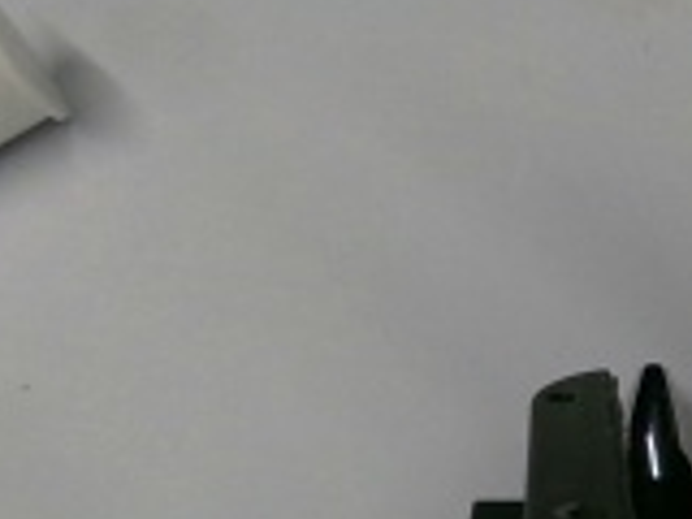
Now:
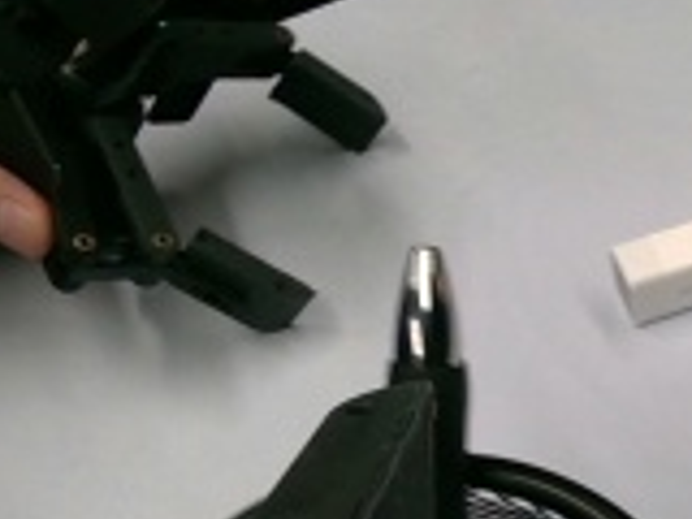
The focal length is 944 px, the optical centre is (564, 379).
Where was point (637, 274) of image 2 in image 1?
out of view
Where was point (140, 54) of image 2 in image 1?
out of view
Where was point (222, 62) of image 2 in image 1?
out of view
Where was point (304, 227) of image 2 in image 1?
out of view
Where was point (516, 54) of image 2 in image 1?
out of view
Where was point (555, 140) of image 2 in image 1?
out of view
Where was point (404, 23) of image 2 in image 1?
out of view
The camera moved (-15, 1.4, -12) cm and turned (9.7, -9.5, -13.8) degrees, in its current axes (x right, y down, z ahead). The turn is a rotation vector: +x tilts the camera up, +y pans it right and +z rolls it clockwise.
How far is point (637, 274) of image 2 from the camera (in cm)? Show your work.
Same point in image 1: out of view, so can't triangulate
Depth ~ 27.5 cm
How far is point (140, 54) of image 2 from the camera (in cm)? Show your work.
Same point in image 1: out of view, so can't triangulate
Depth ~ 28.8 cm
